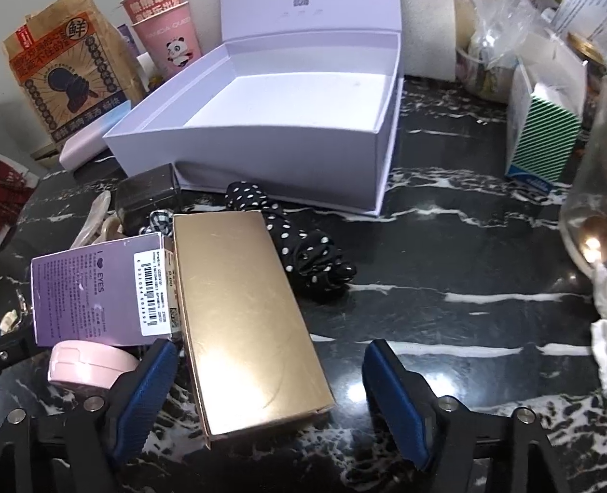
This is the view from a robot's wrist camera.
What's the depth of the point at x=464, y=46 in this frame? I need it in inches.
That's 8.9 inches.

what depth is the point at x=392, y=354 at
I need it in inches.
I'd estimate 4.0 inches.

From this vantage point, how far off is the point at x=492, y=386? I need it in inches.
It's roughly 4.3 inches from the lens.

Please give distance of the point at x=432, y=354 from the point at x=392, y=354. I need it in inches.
Close to 1.5 inches.

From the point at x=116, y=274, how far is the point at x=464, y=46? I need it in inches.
Roughly 14.2 inches in a straight line.

